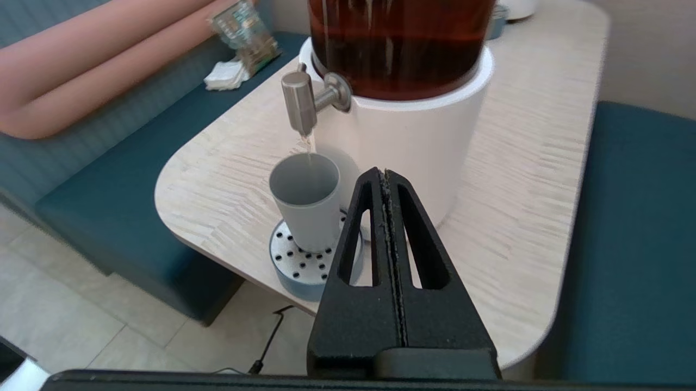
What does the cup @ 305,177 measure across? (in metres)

About 0.065 m.

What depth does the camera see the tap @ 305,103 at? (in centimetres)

About 30.3 cm.

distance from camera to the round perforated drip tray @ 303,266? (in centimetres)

About 42.8 cm.

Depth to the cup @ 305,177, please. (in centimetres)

About 40.4 cm.

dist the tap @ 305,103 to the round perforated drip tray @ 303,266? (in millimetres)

About 208 mm.

